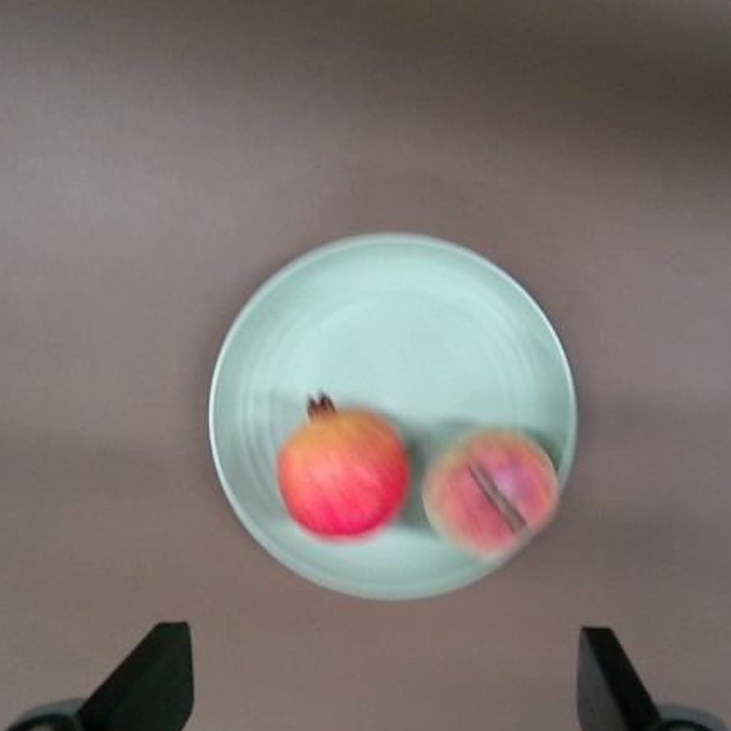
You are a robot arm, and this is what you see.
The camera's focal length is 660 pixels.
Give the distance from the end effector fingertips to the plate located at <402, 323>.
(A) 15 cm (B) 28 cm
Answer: B
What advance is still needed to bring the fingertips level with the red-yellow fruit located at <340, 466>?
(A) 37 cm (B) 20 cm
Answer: B
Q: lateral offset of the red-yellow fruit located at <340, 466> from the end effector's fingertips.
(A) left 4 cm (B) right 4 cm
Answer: A
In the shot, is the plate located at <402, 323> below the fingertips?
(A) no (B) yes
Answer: A
